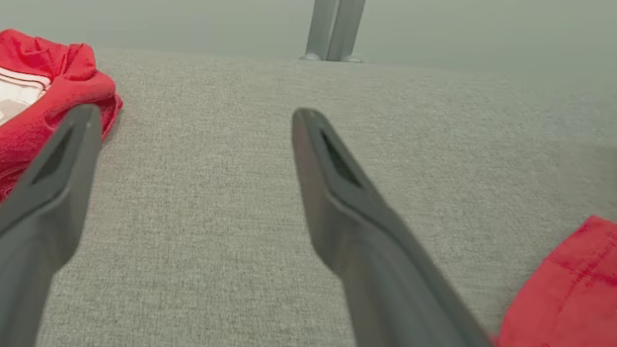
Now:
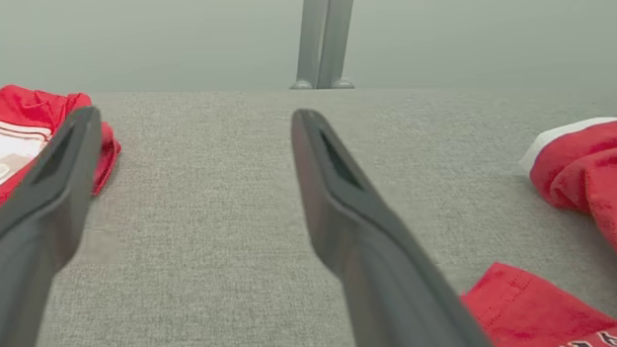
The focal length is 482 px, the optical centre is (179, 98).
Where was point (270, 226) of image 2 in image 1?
[276, 197]
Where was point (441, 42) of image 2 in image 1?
[459, 24]
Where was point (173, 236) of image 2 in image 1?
[172, 199]
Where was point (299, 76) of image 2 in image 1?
[310, 44]
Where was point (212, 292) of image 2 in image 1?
[211, 260]
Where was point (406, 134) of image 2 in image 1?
[422, 113]
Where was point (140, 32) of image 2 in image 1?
out of view
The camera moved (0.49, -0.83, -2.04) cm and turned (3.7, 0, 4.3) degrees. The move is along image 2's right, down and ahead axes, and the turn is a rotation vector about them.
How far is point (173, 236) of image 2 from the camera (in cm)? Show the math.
In image 1: (172, 199)
Lens distortion: small
Without the rotation = (172, 199) rotated by (-3.7, 0, -4.3) degrees = (181, 232)
Shift in x = 181 - 173 = 8 px, too small to triangulate
Depth ≈ 29.7 cm
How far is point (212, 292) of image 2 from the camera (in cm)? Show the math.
In image 1: (211, 260)
Lens distortion: small
Without the rotation = (211, 260) rotated by (-3.7, 0, -4.3) degrees = (225, 292)
Shift in x = 225 - 212 = 13 px
Pixels from centre = 225 - 179 = 46 px
Depth = (focal length × move right - pixels from centre × move ahead) / shift = (482 × 0.49 - 46 × (-2.04)) / 13 = (236.18 - (-93.84)) / 13 = 330.02 / 13 = 25.4 cm
